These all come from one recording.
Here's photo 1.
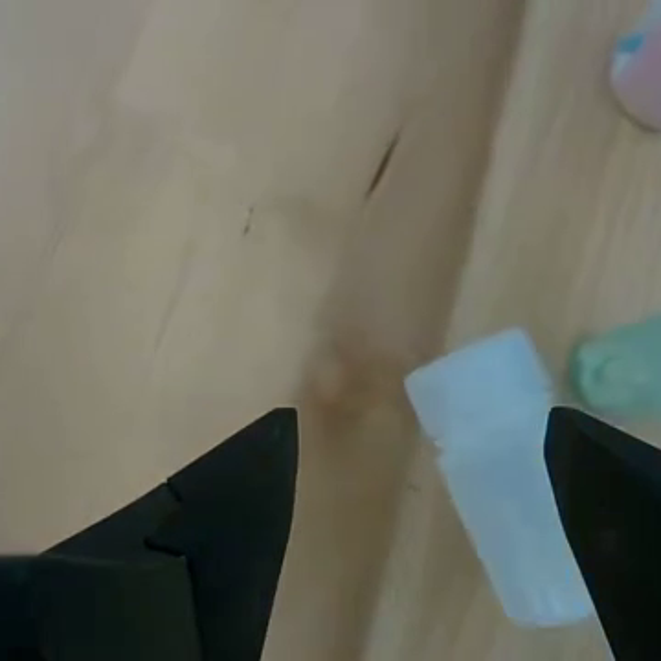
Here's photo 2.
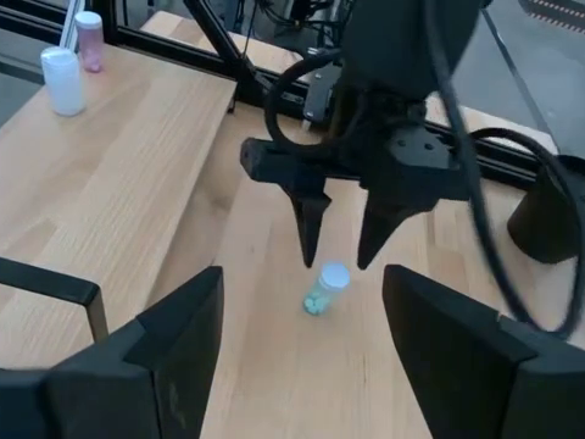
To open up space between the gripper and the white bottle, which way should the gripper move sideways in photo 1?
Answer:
Left
